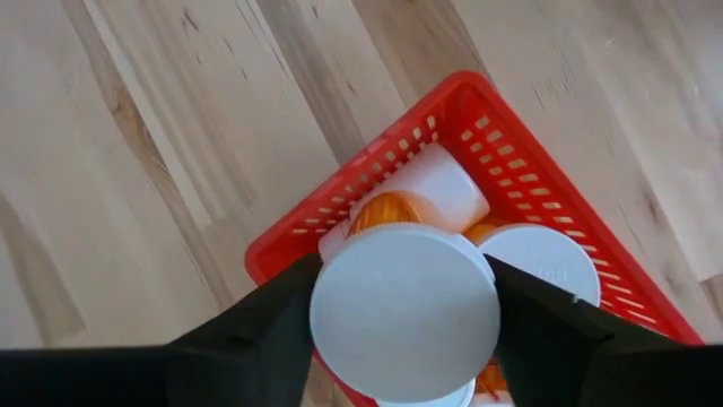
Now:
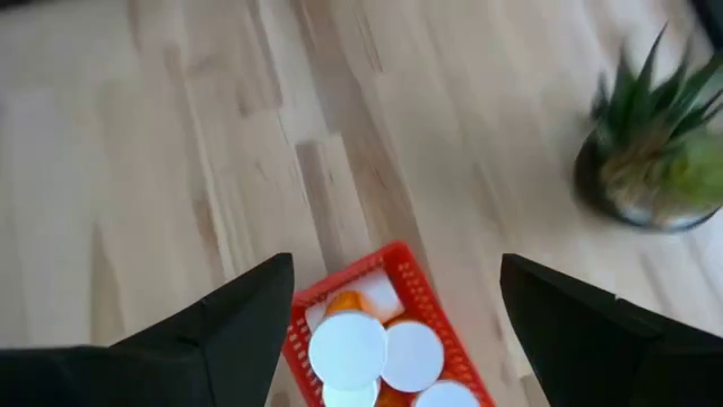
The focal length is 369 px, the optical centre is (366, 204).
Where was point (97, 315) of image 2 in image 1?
[35, 300]
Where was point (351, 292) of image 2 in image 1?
[390, 194]
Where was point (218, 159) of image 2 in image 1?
[127, 27]
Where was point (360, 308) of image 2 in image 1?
[413, 218]
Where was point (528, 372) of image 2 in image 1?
[713, 271]
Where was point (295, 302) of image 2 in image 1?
[290, 231]
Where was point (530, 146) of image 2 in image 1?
out of view
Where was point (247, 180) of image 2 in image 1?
[181, 50]
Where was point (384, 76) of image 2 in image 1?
out of view
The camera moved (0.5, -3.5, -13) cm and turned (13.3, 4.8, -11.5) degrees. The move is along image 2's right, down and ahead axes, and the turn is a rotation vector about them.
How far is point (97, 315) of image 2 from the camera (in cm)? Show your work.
Same point in image 1: (35, 300)
Lens distortion: small
Without the rotation = (35, 300) rotated by (-13.3, -4.8, 11.5) degrees = (-79, 326)
Disparity in x = -79 - 97 = -176 px
Pixels from centre = -79 - 366 = -445 px
Depth = (focal length × move right - pixels from centre × move ahead) / disparity = (369 × 0.5 - (-445) × (-13)) / (-176) = (184.5 - 5785) / (-176) = -5600.5 / (-176) = 31.8 cm
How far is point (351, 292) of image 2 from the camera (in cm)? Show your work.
Same point in image 1: (390, 194)
Lens distortion: small
Without the rotation = (390, 194) rotated by (-13.3, -4.8, 11.5) degrees = (352, 282)
Disparity in y = 282 - 292 = -10 px
Pixels from centre = 282 - 204 = 78 px
Depth = (focal length × move down - pixels from centre × move ahead) / disparity = (369 × (-3.5) - 78 × (-13)) / (-10) = (-1291.5 - (-1014)) / (-10) = -277.5 / (-10) = 27.8 cm
